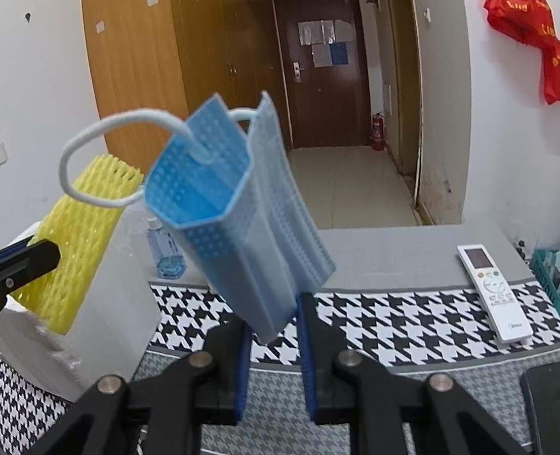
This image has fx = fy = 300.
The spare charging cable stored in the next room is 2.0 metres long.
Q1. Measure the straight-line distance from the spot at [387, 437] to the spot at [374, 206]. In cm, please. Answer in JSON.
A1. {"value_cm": 228.5}

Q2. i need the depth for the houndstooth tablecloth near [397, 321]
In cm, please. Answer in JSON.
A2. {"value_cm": 32.9}

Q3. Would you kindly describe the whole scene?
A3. A black gripper holds a folded face mask above a table with a black-and-white patterned cover. Around it are a remote control, a small bottle and a textured item held by another dark tool on the left. Behind the table, a tiled hallway leads to a closed dark door.

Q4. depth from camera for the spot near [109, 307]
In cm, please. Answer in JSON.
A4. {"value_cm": 26.8}

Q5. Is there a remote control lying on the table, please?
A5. Yes, there is.

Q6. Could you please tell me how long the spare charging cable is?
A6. The spare charging cable is 2.0 metres long.

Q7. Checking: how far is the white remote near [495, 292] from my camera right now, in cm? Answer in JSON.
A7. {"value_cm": 30.5}

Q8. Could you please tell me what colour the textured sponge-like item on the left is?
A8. Yellow

